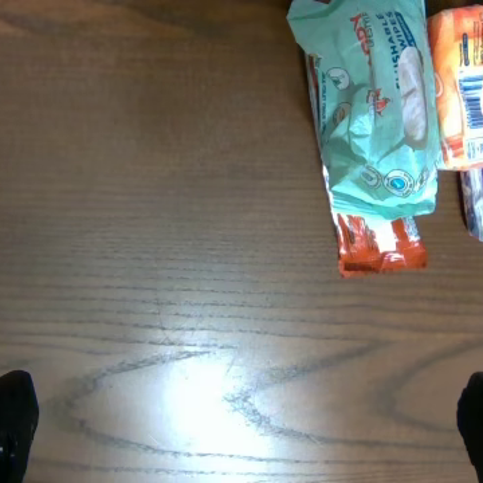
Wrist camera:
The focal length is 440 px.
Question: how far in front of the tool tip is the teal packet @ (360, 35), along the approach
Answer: 128 mm.

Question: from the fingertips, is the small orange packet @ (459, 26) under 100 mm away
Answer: No.

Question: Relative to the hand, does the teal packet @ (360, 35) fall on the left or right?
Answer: Right.

